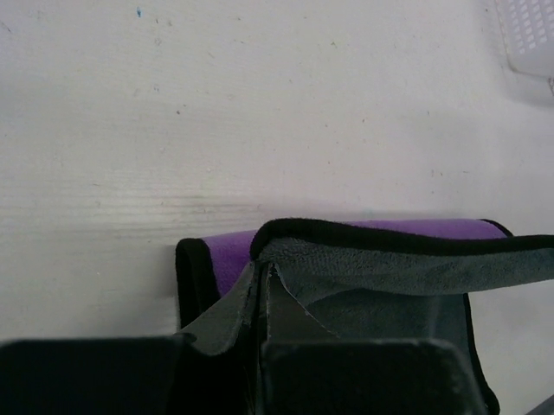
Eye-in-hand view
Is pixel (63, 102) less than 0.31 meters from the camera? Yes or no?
Yes

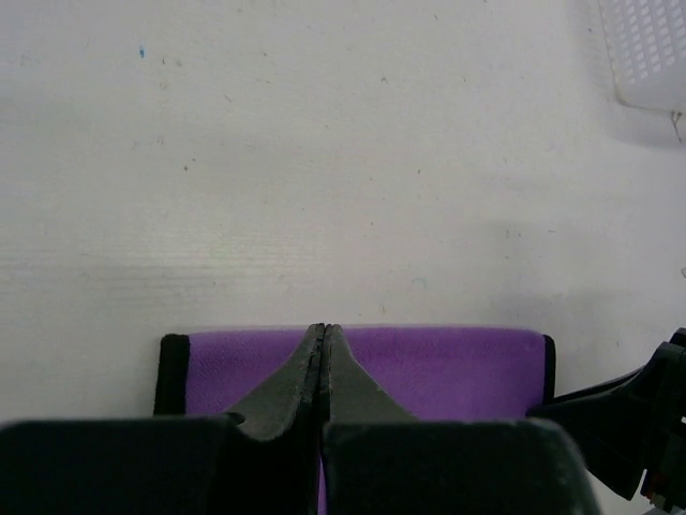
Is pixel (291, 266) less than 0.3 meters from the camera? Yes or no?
Yes

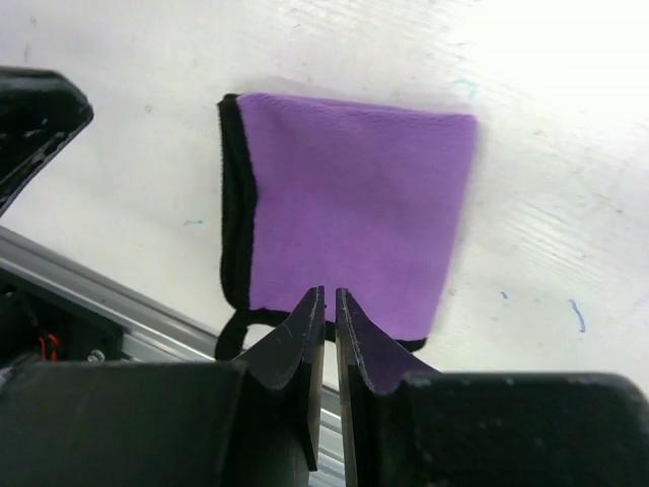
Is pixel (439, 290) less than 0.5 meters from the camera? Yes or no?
Yes

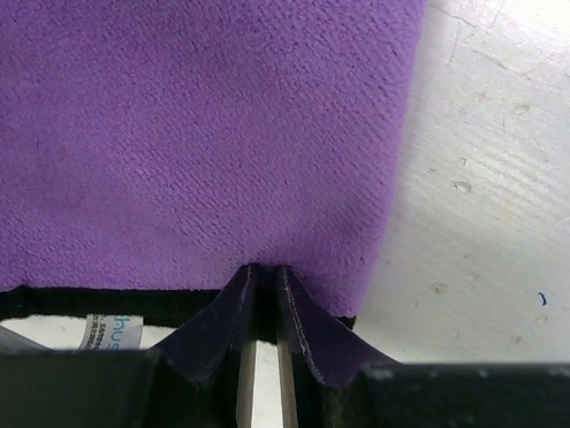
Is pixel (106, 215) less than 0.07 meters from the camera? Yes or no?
No

